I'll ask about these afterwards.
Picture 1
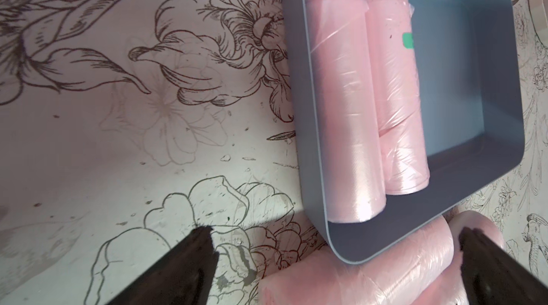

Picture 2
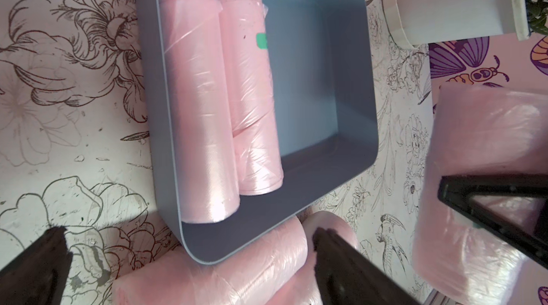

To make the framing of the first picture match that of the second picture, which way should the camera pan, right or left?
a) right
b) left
a) right
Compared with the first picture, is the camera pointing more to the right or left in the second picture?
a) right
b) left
a) right
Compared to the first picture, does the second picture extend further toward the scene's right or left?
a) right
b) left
a) right
